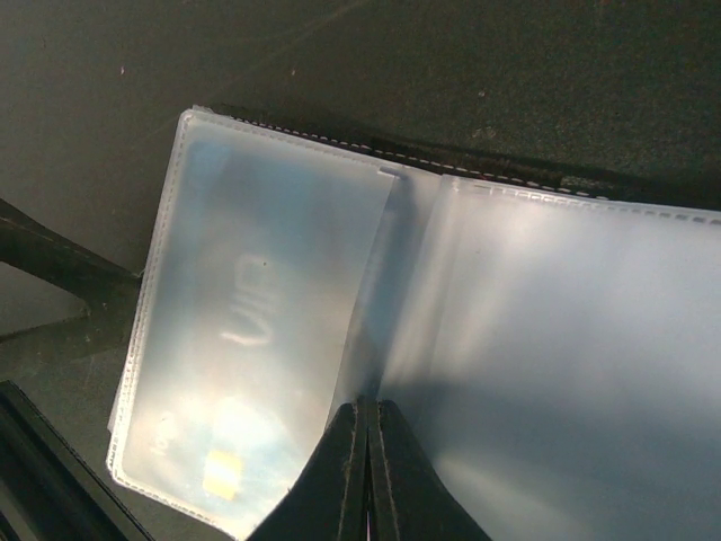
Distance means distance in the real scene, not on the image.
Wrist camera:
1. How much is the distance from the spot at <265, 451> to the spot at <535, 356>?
About 63 mm.
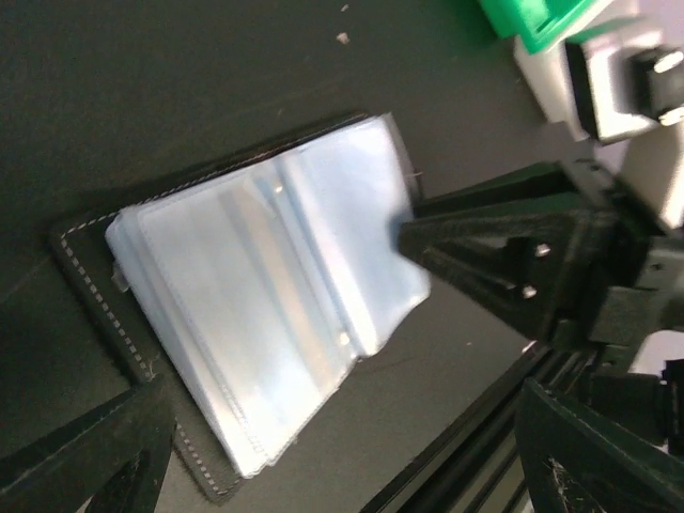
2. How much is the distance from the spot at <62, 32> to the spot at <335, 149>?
About 100 mm.
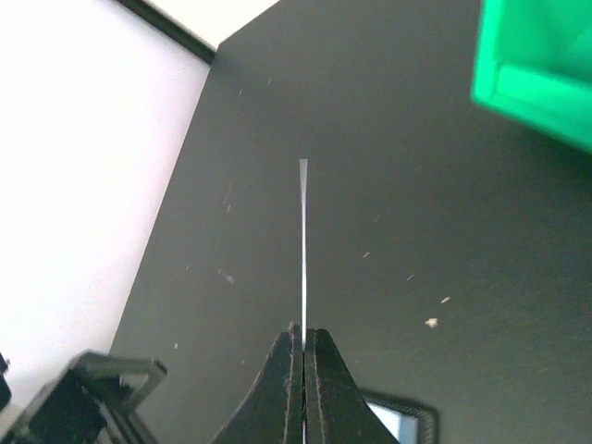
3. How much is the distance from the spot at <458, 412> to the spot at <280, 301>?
About 190 mm.
